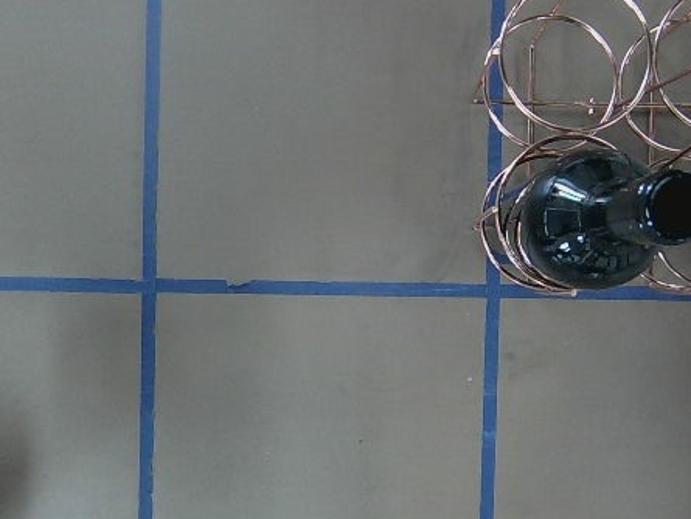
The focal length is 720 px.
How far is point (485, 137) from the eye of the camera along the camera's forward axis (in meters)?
0.514

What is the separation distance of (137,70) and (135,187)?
3.20 inches

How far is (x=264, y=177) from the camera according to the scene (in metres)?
0.521

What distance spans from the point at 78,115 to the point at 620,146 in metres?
0.384

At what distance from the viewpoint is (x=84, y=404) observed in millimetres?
522

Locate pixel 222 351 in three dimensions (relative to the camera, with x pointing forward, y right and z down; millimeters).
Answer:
(518, -87, 66)

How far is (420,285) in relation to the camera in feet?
1.683

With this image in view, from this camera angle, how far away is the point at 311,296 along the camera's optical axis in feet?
1.694

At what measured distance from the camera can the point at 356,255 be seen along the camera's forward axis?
20.31 inches

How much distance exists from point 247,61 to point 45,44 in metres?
0.141

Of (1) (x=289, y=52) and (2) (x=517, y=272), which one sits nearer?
(2) (x=517, y=272)

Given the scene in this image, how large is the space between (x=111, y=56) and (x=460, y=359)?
32.5cm

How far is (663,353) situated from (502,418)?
126 mm

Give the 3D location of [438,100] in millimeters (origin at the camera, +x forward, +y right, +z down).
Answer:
(516, 66, -113)

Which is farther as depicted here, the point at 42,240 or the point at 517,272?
the point at 42,240

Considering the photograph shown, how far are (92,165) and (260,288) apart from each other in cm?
14.5

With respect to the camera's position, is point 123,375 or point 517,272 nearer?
point 517,272

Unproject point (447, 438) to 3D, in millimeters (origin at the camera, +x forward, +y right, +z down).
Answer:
(508, 73, 129)

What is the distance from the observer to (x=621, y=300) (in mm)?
505

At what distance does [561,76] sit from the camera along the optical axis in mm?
513

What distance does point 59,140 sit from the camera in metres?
0.529
